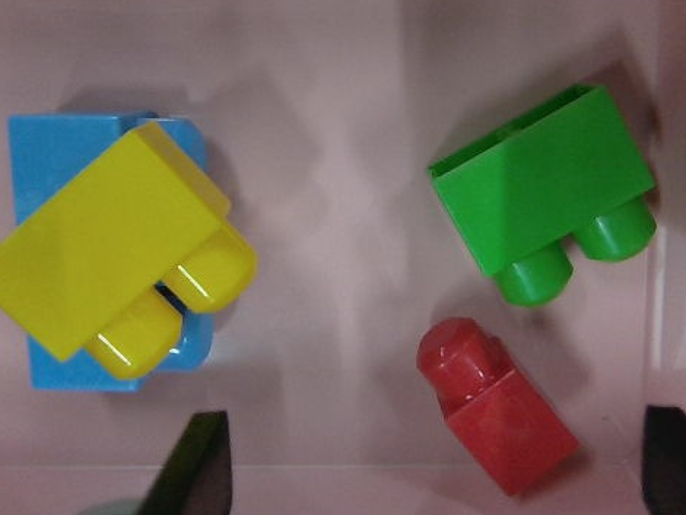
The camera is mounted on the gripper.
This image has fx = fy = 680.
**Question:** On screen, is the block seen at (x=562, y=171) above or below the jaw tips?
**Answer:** above

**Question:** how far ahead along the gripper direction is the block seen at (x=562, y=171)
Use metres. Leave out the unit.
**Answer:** 0.064

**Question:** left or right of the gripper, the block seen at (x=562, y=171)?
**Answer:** right

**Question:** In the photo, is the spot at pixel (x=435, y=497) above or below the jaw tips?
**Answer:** below

